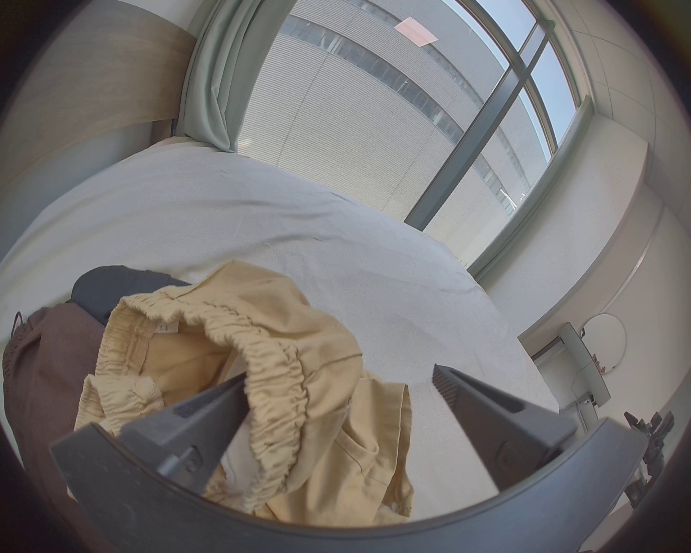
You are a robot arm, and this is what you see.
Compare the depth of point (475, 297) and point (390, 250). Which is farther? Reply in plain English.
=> Point (475, 297) is further.
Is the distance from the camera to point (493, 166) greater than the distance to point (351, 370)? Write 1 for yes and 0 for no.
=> 1
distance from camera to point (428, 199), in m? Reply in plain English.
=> The depth is 1.248 meters.
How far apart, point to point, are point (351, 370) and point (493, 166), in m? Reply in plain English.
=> Roughly 1.791 meters.
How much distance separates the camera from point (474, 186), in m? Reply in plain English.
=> Somewhere near 1.188 meters.
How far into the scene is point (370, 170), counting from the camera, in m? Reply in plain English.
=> I'd estimate 1.094 meters.
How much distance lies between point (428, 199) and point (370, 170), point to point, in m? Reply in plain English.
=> 0.495 meters or so.
